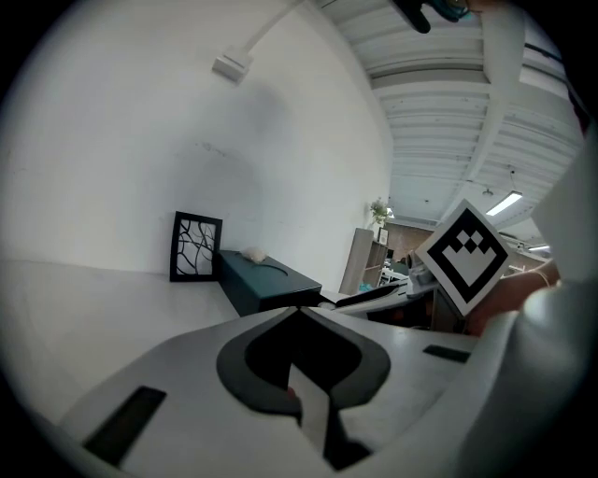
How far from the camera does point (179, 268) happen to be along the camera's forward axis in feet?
0.830

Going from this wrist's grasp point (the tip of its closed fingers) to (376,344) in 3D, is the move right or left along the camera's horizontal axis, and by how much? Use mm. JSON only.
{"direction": "right", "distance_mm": 27}

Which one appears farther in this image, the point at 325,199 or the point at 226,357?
the point at 325,199

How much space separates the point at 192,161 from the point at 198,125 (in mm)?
89

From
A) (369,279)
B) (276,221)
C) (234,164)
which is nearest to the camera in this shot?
(234,164)

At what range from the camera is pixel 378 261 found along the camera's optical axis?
1.258 meters

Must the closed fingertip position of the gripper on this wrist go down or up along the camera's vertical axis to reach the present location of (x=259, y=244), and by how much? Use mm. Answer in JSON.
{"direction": "up", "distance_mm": 39}

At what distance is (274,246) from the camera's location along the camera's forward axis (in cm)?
47.2

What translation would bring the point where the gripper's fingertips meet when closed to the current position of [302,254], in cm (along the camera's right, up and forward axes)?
(1.2, -1.0, 47.7)

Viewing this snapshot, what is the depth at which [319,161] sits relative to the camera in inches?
21.38

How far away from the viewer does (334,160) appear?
0.621 m

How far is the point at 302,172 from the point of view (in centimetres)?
49.3

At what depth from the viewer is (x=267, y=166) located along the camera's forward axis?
39.1cm

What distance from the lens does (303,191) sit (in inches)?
20.36

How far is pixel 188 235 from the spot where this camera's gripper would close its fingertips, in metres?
0.303

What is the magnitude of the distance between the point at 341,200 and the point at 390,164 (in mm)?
1389

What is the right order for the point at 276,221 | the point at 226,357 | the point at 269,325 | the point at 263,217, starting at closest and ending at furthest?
1. the point at 226,357
2. the point at 269,325
3. the point at 263,217
4. the point at 276,221

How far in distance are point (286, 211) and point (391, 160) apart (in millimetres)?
1898

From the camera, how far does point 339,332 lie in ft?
0.203

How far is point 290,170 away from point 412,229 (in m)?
5.331

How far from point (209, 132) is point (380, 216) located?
106.0 cm

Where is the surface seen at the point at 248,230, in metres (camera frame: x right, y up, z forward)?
(-0.142, 0.026, 0.393)

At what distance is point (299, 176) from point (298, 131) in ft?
0.558

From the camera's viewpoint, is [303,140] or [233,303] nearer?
[233,303]

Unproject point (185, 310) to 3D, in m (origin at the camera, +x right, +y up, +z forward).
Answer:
(-0.184, -0.117, 0.183)

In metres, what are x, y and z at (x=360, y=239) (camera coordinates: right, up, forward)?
(0.425, -0.001, 0.915)

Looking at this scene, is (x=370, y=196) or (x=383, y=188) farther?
(x=383, y=188)
